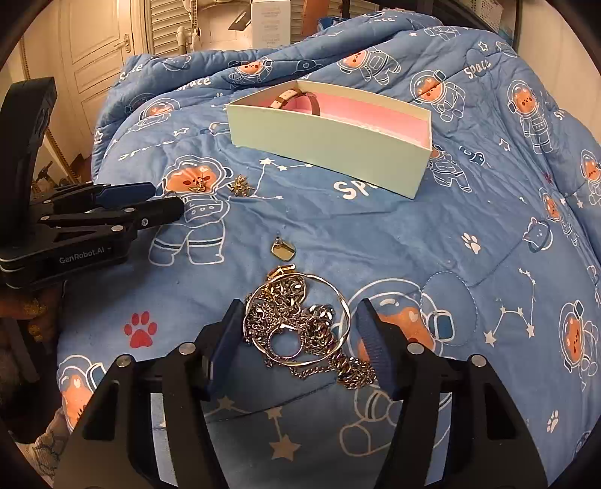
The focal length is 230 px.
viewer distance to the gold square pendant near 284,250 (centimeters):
14
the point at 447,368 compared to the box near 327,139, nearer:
point at 447,368
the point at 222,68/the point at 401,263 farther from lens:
point at 222,68
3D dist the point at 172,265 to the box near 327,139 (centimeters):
15
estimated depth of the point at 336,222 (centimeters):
16
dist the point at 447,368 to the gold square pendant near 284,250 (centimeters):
11
